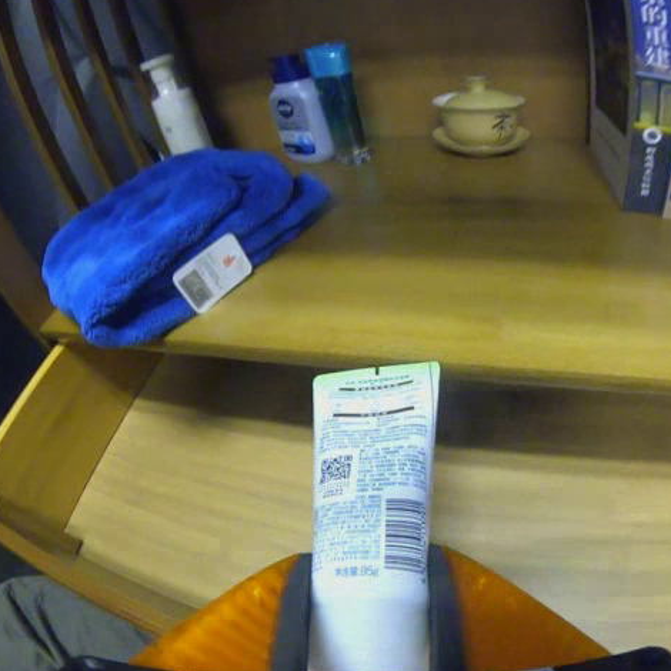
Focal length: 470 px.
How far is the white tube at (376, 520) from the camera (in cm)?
14.6
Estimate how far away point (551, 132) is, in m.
0.406
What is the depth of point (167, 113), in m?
0.365
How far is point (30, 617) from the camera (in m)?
0.258
